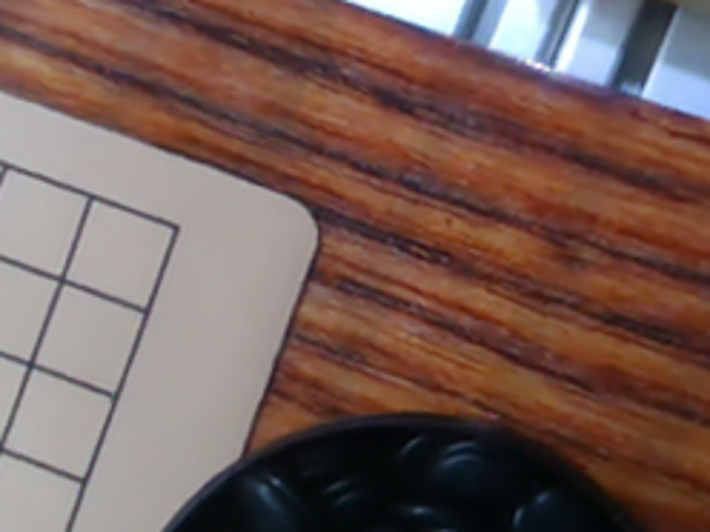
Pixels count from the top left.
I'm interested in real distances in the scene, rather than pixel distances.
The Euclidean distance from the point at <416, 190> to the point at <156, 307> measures 7.2 cm.
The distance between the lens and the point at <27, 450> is 33.6 cm.
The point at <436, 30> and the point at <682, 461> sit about 12.3 cm from each other.
